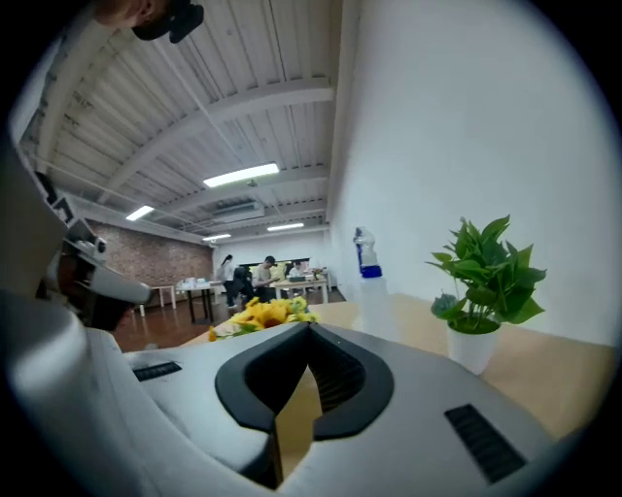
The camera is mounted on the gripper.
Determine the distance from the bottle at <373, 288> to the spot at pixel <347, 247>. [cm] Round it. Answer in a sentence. From the bottle at <373, 288> to the spot at pixel <347, 247> it is 246 cm.
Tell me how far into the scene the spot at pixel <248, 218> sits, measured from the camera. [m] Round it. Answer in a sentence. The z-distance from the camera to the spot at pixel <248, 218> is 4.85 m.
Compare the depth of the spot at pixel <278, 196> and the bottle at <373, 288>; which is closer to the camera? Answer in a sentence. Of the two, the spot at pixel <278, 196> and the bottle at <373, 288>, the one nearest the camera is the bottle at <373, 288>.
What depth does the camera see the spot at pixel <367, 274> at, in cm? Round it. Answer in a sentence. The spot at pixel <367, 274> has a depth from the camera of 20 cm.
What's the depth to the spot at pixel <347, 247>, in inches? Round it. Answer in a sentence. Along the camera's viewing axis, the spot at pixel <347, 247> is 102 in out.
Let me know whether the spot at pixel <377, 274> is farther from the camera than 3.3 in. Yes
